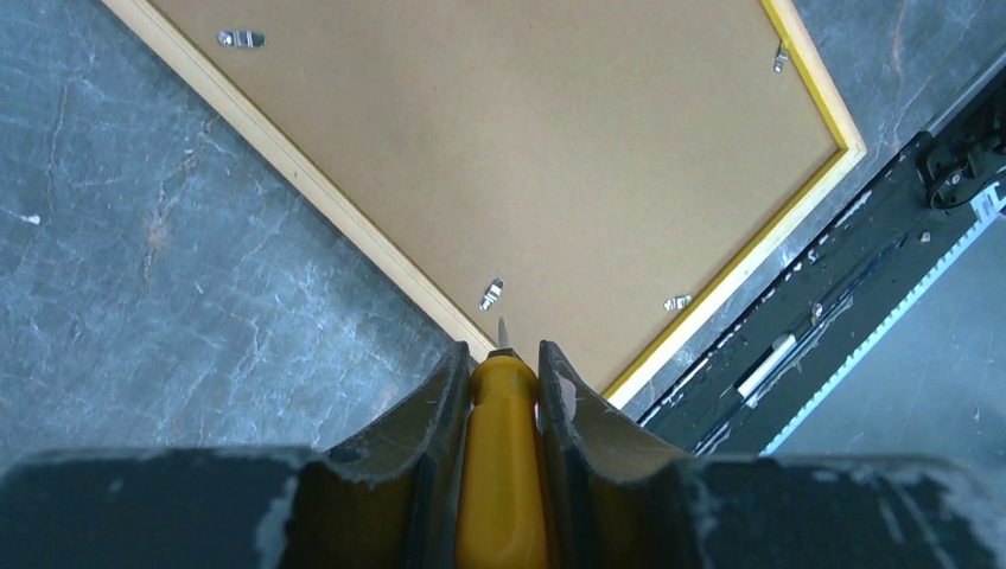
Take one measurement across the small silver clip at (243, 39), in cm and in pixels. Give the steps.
Real span ≈ 2.3 cm
Edges: (217, 39), (263, 39)
Span in the image = 263 - 217 = 46 px
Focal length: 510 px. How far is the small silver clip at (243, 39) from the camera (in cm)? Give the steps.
Distance from the camera = focal length * real span / span in the image = 510 * 2.3 / 46 = 25.5 cm
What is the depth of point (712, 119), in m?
0.370
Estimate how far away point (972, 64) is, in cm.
44.6
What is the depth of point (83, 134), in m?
0.271
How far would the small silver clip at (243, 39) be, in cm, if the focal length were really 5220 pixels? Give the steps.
Distance from the camera = focal length * real span / span in the image = 5220 * 2.3 / 46 = 261.0 cm
